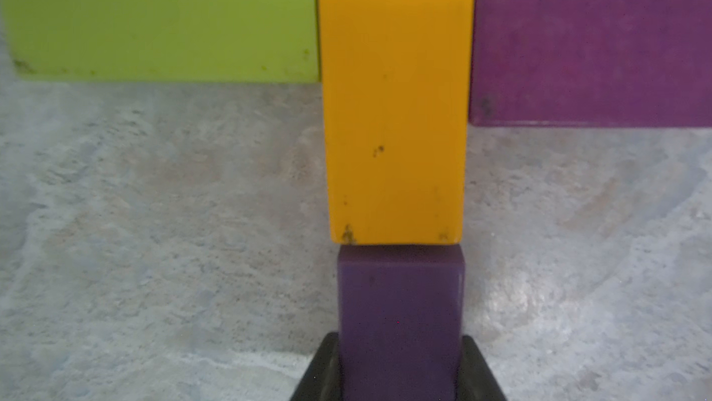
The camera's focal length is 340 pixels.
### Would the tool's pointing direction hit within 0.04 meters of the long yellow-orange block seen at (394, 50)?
No.

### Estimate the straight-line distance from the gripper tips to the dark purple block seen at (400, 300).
2.9 centimeters.

